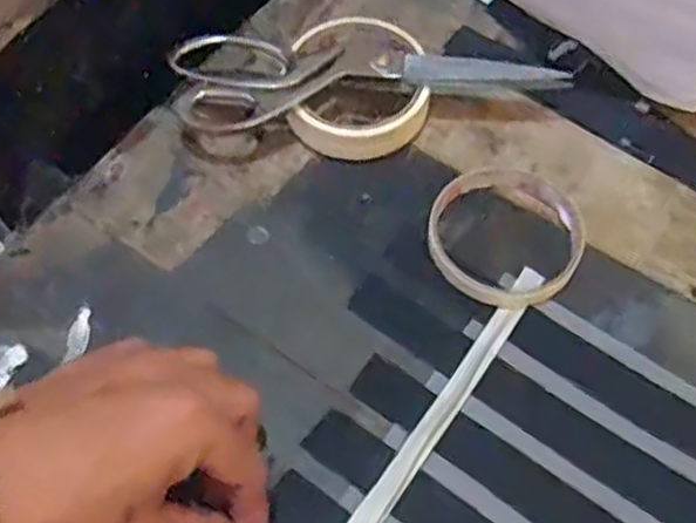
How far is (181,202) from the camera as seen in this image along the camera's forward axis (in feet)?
1.509

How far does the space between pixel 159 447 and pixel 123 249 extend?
0.183m

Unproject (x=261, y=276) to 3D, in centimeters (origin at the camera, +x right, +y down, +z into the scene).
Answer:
(-4.7, 0.8, 43.4)

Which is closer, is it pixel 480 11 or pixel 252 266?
pixel 252 266

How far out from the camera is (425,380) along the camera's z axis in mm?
405

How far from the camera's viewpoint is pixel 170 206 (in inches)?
18.04

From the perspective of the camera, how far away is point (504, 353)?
421 mm

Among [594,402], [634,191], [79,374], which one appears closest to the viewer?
[79,374]

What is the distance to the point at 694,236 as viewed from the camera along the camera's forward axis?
0.451 metres

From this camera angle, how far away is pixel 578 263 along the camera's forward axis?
43.2 cm

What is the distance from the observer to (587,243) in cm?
44.4

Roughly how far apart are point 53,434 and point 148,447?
0.109 feet

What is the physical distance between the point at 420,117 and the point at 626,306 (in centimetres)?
16.1

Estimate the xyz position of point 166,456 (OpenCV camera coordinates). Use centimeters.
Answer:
(-6.5, 7.0, 28.8)

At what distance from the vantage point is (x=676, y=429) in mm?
395

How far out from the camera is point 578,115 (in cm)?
48.3

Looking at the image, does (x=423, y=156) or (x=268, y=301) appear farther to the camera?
(x=423, y=156)

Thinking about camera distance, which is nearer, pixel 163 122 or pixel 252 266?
pixel 252 266

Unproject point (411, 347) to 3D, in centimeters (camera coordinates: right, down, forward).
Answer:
(3.3, 4.5, 41.6)

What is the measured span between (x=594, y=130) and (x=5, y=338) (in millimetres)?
353

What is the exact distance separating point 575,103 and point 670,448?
20.9 centimetres

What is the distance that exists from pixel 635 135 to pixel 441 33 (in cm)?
13.6

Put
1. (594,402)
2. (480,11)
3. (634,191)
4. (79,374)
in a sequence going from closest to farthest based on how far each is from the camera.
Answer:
(79,374) → (594,402) → (634,191) → (480,11)
